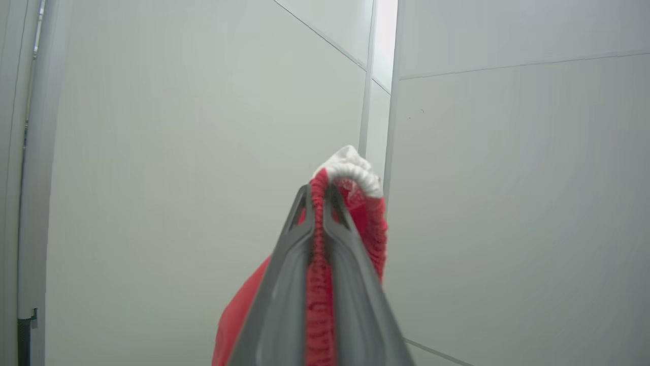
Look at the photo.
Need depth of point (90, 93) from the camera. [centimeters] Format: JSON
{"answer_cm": 40.9}
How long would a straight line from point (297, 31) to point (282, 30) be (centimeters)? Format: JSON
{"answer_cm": 6.7}
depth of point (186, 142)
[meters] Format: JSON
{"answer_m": 0.541}
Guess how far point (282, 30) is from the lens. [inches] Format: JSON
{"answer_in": 28.2}
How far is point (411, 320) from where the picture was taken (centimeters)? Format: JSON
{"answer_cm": 72.5}
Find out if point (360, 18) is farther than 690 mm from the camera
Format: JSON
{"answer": true}
